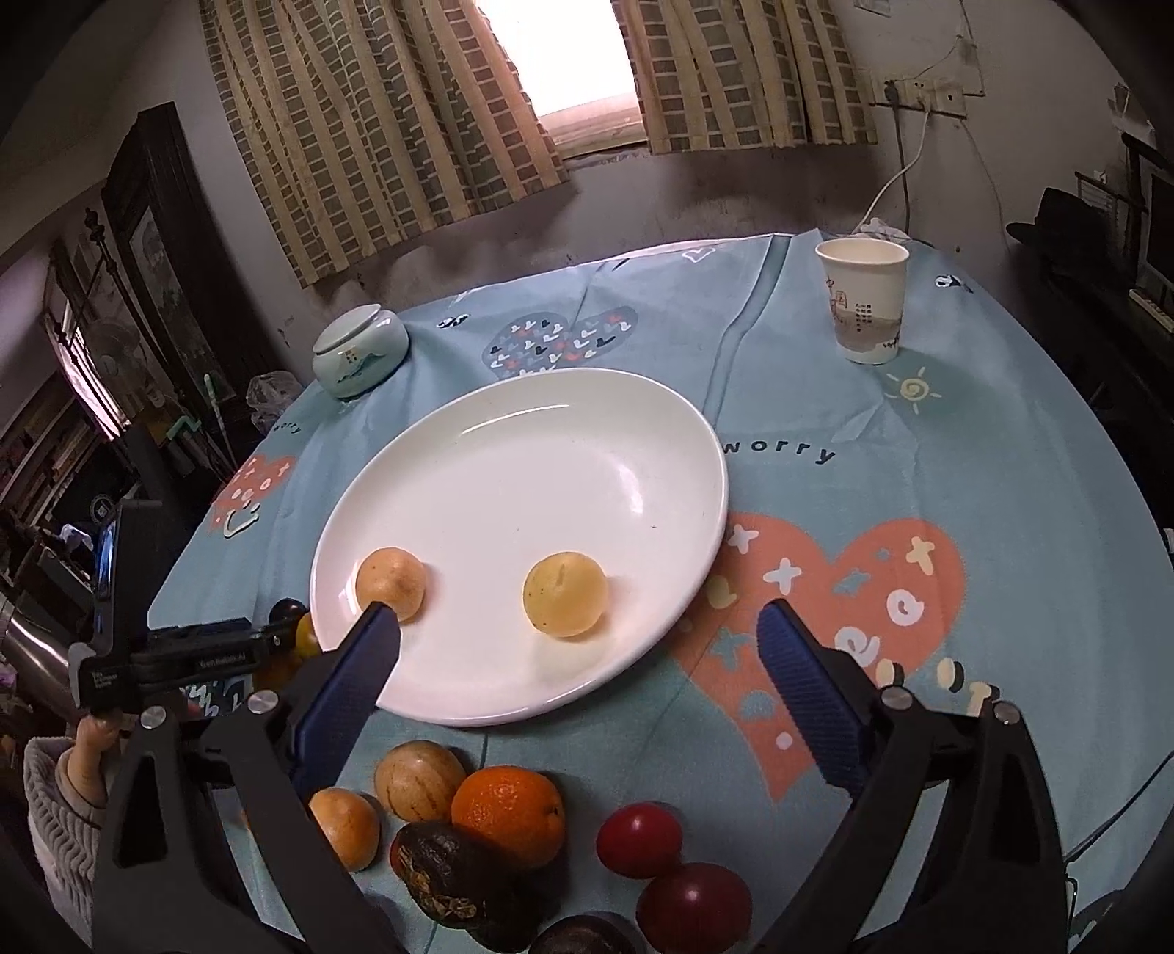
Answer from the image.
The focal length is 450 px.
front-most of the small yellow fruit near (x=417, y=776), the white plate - The small yellow fruit.
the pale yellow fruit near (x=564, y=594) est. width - 38 mm.
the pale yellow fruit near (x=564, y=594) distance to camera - 188 mm.
